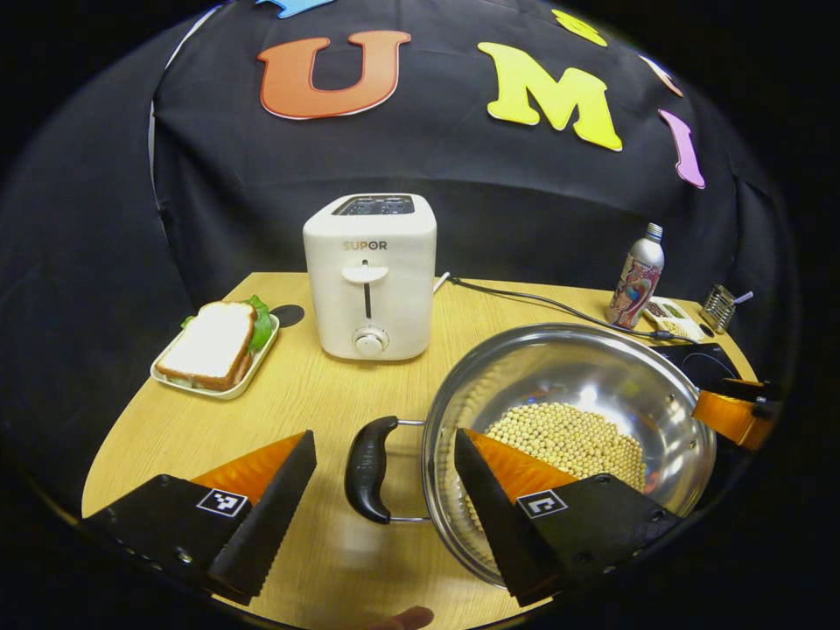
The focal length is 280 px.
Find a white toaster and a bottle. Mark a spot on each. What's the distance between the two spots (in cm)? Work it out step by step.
White toaster: at (370, 234), depth ≈ 20.8 cm
Bottle: at (623, 311), depth ≈ 31.7 cm
Offset in the image plane ≈ 36.9 cm
Depth offset = 31.7 - 20.8 = 10.9 cm
Distance = √(offset in the image plane² + depth offset²) = √(36.9² + 10.9²) = 38.5 cm
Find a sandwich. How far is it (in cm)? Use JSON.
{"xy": [206, 360], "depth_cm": 23.0}
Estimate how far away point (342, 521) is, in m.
0.143
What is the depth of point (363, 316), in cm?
24.8
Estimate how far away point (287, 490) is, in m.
0.094
